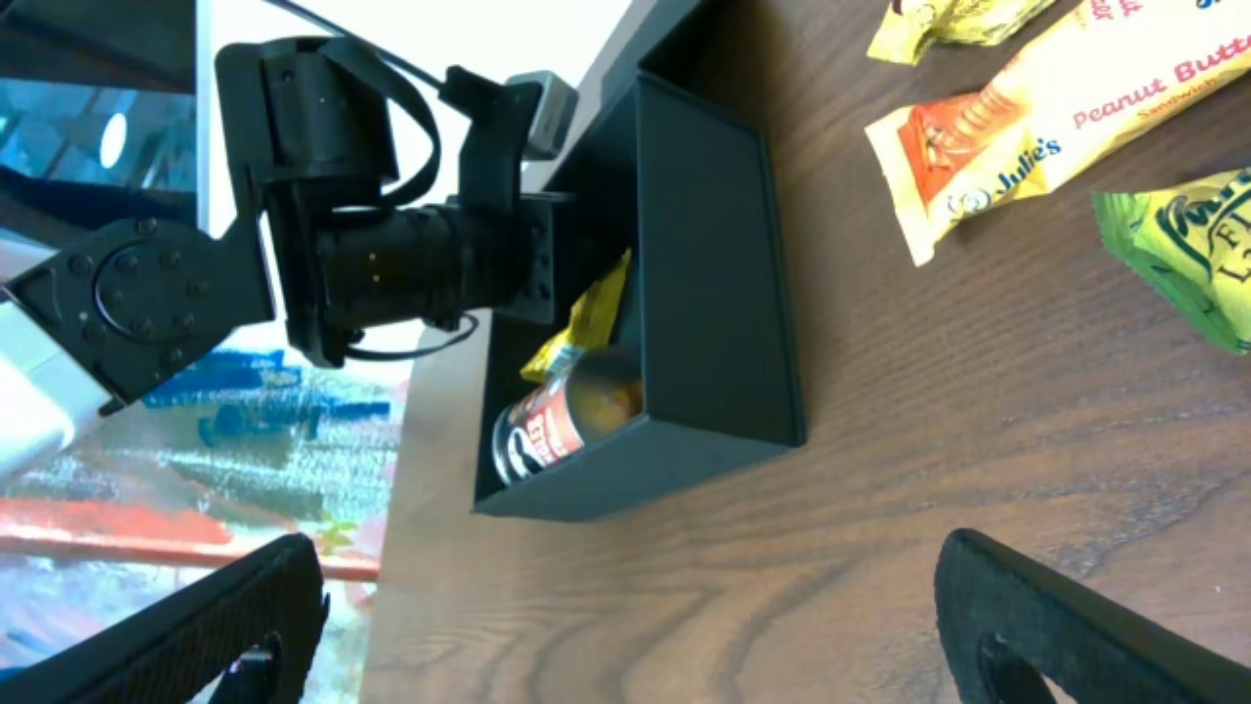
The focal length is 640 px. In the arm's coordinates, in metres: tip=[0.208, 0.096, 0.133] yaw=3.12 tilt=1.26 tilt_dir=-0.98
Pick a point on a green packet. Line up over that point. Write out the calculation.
Green packet: pixel (1175, 231)
Spot straight below the gripper: (1121, 619)
Error right in the image: about 0.049 m
Error up in the image: about 0.077 m
Image right, in the arm's axes = (cos(yaw), sin(yaw)) = (cos(3.12), sin(3.12)) = (-1.000, 0.022)
Image up, in the arm's axes = (-sin(yaw), cos(yaw)) = (-0.022, -1.000)
Move = error right * image right + error up * image up = 0.049 * (-1.000, 0.022) + 0.077 * (-0.022, -1.000) = (-0.051, -0.076) m
Target = tip + move = (0.208, 0.096) + (-0.051, -0.076) = (0.157, 0.020) m
Length of the move = sqrt((-0.051)^2 + (-0.076)^2) = 0.092 m
Lined up before the move (within 0.02 m)? 0.092 >= 0.02, so no
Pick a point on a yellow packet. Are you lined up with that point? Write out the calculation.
Yellow packet: pixel (1126, 61)
Spot straight below the gripper: (1121, 619)
Error right in the image: about 0.052 m
Error up in the image: about 0.137 m
Image right, in the arm's axes = (cos(yaw), sin(yaw)) = (cos(3.12), sin(3.12)) = (-1.000, 0.022)
Image up, in the arm's axes = (-sin(yaw), cos(yaw)) = (-0.022, -1.000)
Move = error right * image right + error up * image up = 0.052 * (-1.000, 0.022) + 0.137 * (-0.022, -1.000) = (-0.055, -0.136) m
Target = tip + move = (0.208, 0.096) + (-0.055, -0.136) = (0.153, -0.040) m
Length of the move = sqrt((-0.055)^2 + (-0.136)^2) = 0.147 m
Lined up (within 0.02 m)? 0.147 >= 0.02, so no
